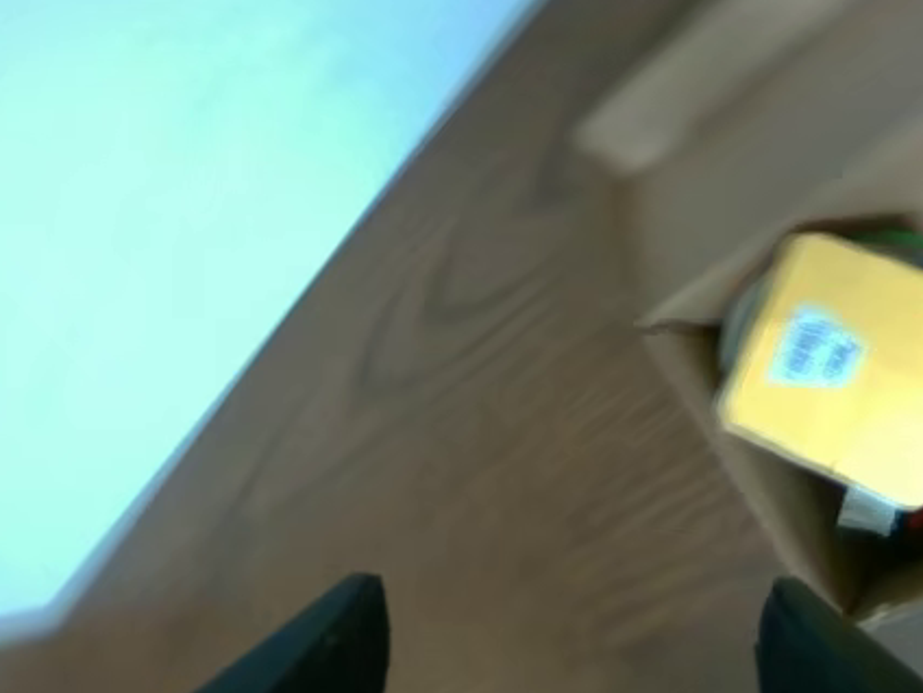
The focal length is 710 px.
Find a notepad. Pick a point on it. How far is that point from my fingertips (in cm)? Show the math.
Where the fingertips would meet: pixel (561, 613), depth ≈ 9.5 cm
Notepad: pixel (860, 382), depth ≈ 25.3 cm
Forward = object depth − fingertip depth = 25.3 − 9.5 = 15.8 cm
Right of the fingertips ≈ 10.6 cm
Down from the fingertips ≈ -2.7 cm
Total distance = √(forward² + right² + down²) = √(15.8² + 10.6² + (-2.7)²) = 19.2 cm
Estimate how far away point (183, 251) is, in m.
0.460
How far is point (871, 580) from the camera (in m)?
0.293
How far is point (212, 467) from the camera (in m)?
0.614
